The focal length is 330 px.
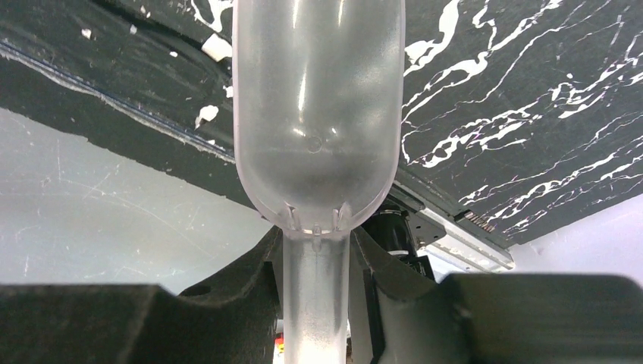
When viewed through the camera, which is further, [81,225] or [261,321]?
[81,225]

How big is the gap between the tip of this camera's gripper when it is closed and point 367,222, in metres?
0.218

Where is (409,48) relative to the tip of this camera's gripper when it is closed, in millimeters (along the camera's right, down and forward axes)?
(64, -117, 86)

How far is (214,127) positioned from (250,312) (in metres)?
0.240

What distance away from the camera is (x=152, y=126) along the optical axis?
265 mm

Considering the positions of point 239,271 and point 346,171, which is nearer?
point 239,271

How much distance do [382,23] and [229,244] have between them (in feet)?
1.180

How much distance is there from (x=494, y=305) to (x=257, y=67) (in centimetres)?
10.3

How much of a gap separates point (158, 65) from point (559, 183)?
1.388ft

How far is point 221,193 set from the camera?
0.340m

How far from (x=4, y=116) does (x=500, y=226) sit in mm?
532

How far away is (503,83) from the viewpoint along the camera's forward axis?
10.41 inches

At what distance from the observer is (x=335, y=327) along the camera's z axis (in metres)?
0.121

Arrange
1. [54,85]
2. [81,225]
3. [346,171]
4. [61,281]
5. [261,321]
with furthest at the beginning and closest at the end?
[61,281] > [81,225] > [54,85] > [346,171] > [261,321]

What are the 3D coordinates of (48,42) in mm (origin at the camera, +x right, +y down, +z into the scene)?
(-179, -94, 213)

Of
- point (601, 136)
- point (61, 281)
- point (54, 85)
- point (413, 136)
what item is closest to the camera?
point (54, 85)

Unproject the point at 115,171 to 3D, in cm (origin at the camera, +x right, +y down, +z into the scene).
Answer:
(-19.2, -1.3, 30.4)

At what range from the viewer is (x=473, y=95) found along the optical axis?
0.271 metres

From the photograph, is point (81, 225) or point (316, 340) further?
point (81, 225)

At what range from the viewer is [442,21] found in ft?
0.727

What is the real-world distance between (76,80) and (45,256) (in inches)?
11.63

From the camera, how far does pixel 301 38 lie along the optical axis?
0.111 meters

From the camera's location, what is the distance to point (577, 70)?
26.0cm

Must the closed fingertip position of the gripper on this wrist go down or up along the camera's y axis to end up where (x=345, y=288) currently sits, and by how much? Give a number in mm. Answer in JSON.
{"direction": "down", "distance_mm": 19}

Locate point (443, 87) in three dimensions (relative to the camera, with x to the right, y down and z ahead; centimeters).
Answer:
(9.7, -7.9, 26.3)

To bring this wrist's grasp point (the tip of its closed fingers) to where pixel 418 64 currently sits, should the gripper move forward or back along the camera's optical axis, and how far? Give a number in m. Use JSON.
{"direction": "forward", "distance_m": 0.096}

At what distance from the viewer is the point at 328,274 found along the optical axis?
0.387 feet
